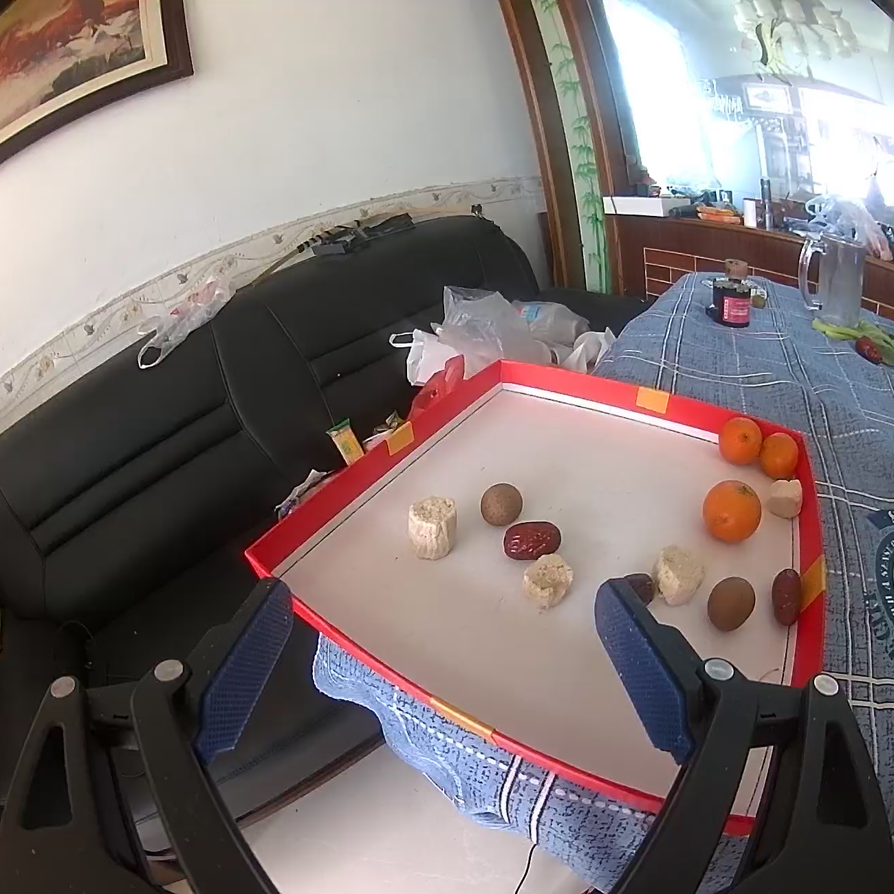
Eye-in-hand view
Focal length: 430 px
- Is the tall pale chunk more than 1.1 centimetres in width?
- Yes
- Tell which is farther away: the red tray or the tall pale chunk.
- The red tray
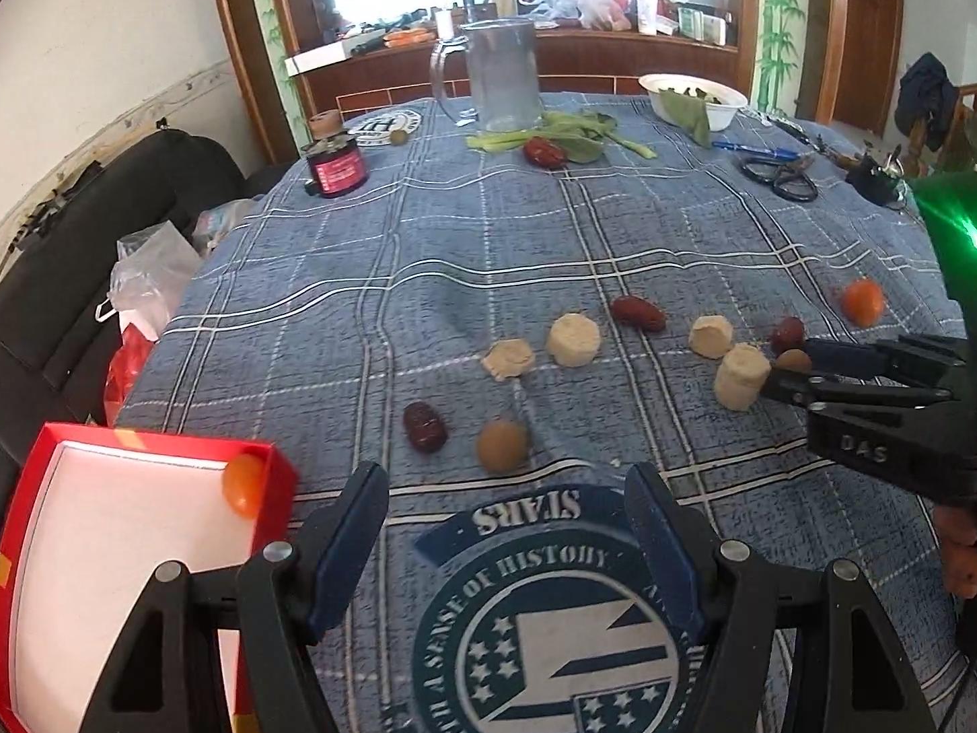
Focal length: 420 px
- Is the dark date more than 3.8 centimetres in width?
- No
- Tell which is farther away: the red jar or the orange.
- The red jar
